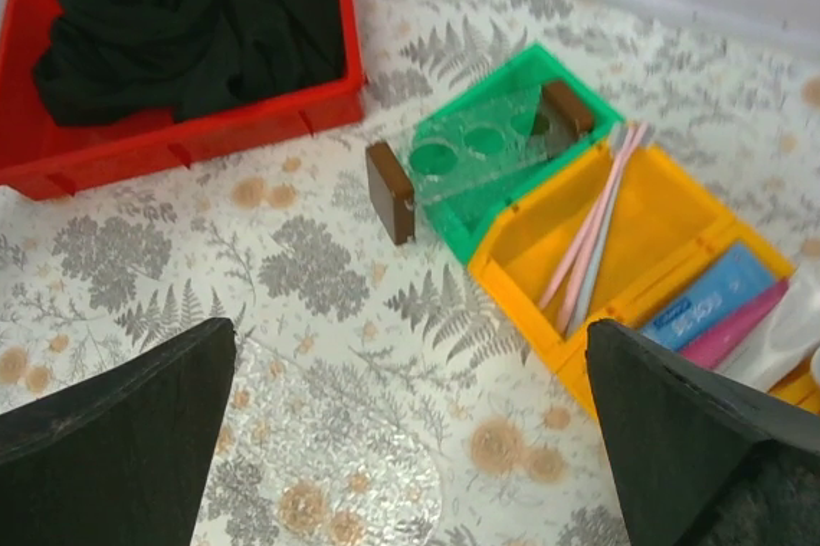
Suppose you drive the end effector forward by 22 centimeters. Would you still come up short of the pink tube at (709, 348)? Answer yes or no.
no
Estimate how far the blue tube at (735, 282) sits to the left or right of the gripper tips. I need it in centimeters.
right by 24.2 centimeters
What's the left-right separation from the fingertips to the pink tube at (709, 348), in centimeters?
right by 21.5 centimeters
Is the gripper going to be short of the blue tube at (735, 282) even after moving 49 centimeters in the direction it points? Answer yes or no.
no
